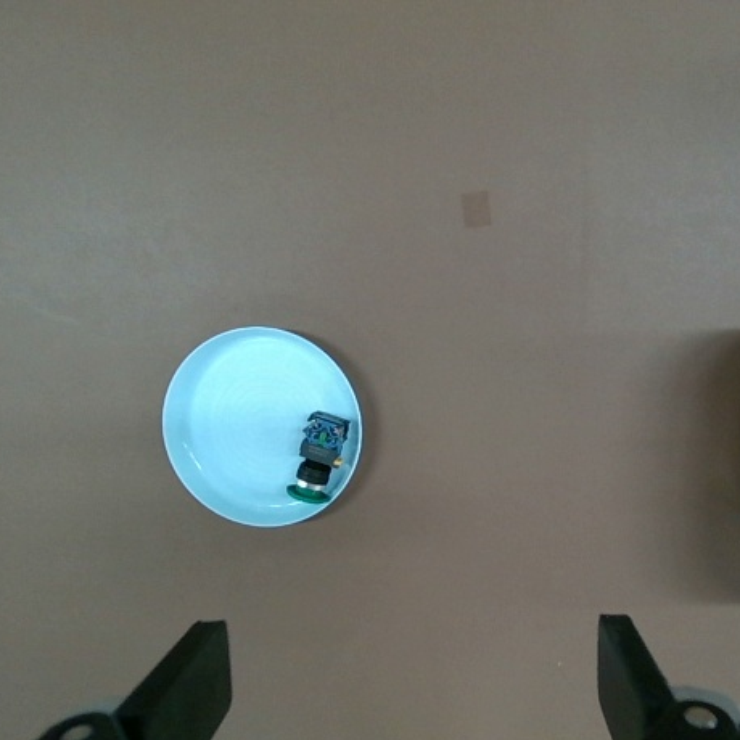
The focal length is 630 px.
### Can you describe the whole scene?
A light blue plate sits on a plain brownish surface, with a small push-button switch lying on it. Two dark gripper fingers reach in from the bottom corners, and a shadow falls at the right edge.

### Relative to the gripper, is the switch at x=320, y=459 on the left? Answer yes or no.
Yes

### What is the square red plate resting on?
The plate is round and light blue, and it rests on a plain brownish surface.

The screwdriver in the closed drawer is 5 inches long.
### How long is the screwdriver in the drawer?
The screwdriver is 5 inches long.

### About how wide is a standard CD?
A standard CD is about 12 centimetres across.

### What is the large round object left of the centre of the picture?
It is a light blue plate.

